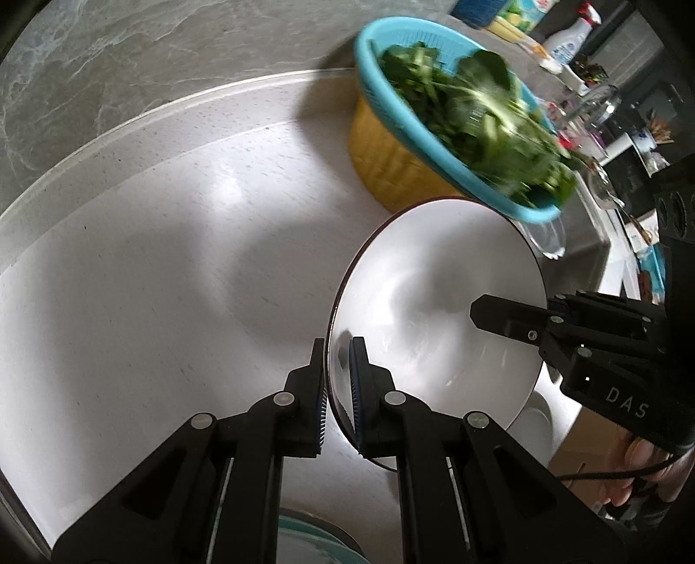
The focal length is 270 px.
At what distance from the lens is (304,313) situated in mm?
261

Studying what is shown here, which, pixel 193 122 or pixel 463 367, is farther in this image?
pixel 193 122

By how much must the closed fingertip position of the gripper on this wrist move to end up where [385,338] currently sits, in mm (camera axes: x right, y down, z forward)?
(26, -3, 24)

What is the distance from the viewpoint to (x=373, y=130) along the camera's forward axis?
0.245m

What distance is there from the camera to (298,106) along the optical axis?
311mm

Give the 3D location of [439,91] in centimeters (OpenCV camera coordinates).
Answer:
(8.8, -17.5, 18.5)

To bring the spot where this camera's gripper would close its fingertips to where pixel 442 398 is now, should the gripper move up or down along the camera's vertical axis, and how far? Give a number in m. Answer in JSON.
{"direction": "down", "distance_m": 0.038}

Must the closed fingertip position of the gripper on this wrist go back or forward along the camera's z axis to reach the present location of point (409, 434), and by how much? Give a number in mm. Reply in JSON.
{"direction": "back", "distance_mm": 67}

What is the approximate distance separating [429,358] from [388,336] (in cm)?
3.3

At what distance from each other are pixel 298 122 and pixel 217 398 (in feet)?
1.182

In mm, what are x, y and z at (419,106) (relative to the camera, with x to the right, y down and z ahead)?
(72, -165, 203)

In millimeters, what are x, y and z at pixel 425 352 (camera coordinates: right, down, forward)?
(53, 43, 162)

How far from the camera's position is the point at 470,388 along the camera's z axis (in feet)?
0.507

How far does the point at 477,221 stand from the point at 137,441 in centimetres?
33.9

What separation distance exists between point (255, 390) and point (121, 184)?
0.303 metres

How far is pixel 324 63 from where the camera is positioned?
265 mm

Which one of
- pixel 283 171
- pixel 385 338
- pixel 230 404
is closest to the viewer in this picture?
pixel 385 338

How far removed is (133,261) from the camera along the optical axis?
0.741 feet

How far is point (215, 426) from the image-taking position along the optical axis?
0.066 m

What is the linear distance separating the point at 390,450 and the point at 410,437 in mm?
11

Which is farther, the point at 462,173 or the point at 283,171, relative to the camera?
the point at 283,171

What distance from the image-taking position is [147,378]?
201mm

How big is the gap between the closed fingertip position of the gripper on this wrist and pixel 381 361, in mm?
33

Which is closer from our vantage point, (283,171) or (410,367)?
(410,367)

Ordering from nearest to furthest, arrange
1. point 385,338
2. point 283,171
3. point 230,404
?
point 385,338, point 230,404, point 283,171

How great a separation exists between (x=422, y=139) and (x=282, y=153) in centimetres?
19.7

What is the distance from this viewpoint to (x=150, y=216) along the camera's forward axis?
0.793ft
